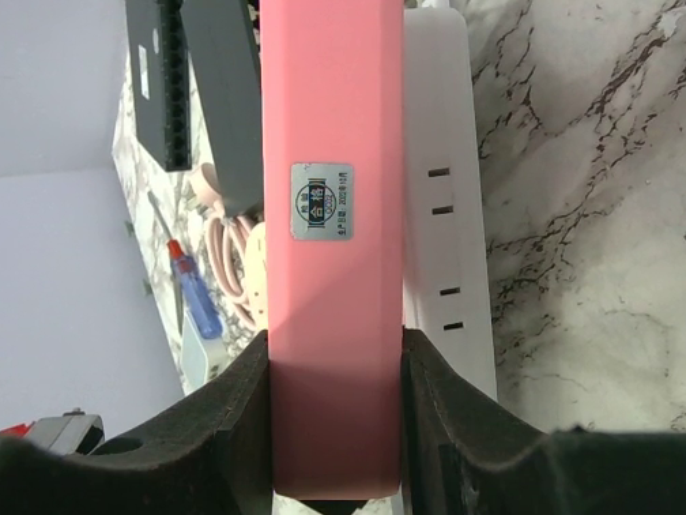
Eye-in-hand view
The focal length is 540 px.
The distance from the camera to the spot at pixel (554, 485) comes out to 3.5 centimetres.
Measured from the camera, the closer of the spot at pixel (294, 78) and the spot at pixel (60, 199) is the spot at pixel (294, 78).
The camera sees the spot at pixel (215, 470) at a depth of 7.6 centimetres.
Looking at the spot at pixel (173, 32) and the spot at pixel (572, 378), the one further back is the spot at pixel (173, 32).
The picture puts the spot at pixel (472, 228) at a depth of 18.2 centimetres.
